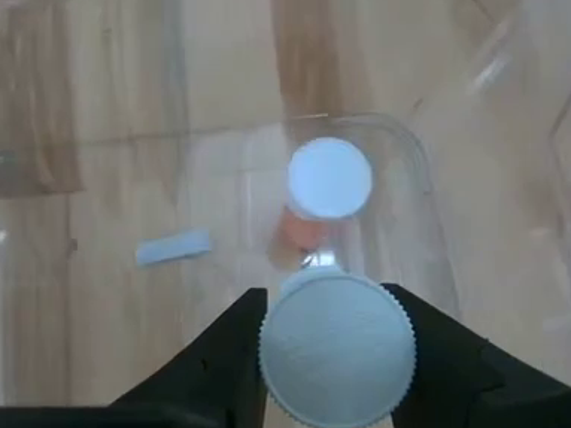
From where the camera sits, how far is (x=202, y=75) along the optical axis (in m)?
0.234

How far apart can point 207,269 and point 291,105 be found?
0.291 feet

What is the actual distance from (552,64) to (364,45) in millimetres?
99

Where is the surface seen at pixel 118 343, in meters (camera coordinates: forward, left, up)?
(0.198, 0.070, -0.055)

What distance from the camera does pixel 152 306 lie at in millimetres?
204

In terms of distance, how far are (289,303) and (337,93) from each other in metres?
0.179

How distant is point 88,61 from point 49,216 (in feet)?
0.257

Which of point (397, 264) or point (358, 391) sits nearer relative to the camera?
point (358, 391)

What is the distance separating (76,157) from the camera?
0.217 meters

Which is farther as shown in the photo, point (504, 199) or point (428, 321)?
point (504, 199)

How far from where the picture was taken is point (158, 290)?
20.6 cm

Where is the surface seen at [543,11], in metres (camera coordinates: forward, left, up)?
(0.266, -0.137, 0.108)

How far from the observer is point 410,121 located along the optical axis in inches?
9.48

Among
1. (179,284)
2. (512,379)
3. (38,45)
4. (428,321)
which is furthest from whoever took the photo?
(38,45)

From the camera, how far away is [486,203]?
23.4 centimetres

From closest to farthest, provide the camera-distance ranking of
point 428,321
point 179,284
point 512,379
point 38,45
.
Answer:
point 512,379 < point 428,321 < point 179,284 < point 38,45

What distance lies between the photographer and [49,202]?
0.689ft

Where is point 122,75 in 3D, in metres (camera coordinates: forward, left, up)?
(0.230, 0.079, 0.067)

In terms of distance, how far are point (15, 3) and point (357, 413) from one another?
254 mm

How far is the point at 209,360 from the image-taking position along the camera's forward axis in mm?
71

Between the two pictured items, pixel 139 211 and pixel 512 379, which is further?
pixel 139 211

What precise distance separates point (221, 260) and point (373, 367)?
0.143 meters

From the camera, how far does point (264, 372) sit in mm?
76
